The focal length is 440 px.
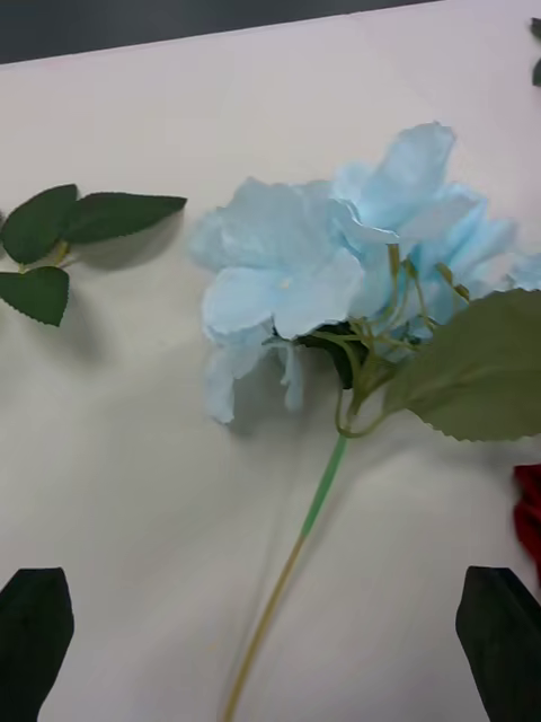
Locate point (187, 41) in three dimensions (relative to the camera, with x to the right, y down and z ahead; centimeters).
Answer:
(-6.0, -23.8, 32.5)

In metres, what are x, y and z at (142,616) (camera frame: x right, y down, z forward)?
(-0.051, 0.103, 0.177)

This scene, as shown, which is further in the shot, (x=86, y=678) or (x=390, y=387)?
(x=390, y=387)

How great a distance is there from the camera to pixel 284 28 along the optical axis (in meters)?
0.35

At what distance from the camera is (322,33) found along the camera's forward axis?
362 millimetres

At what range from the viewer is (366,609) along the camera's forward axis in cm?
19.5

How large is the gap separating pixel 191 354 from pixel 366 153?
202mm

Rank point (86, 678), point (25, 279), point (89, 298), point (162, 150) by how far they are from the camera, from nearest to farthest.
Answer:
point (86, 678) → point (25, 279) → point (89, 298) → point (162, 150)

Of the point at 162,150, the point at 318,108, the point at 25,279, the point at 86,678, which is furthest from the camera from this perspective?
the point at 318,108

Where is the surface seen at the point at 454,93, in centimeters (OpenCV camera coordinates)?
(15.6, -22.5, 36.7)

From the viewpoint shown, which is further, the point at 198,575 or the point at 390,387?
the point at 390,387

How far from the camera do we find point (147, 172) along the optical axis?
268 millimetres

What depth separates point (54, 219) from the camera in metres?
0.24

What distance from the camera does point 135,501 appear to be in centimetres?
19.4

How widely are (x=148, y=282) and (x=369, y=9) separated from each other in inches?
14.43

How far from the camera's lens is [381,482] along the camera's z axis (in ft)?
0.72

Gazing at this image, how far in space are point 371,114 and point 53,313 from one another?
0.28 m

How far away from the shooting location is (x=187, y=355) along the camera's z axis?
22.6 cm

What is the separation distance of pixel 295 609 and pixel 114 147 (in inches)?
10.81

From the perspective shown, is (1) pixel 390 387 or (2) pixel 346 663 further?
(1) pixel 390 387

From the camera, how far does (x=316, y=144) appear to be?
307 mm

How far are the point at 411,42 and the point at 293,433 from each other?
14.71 inches

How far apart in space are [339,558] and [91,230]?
0.21 m
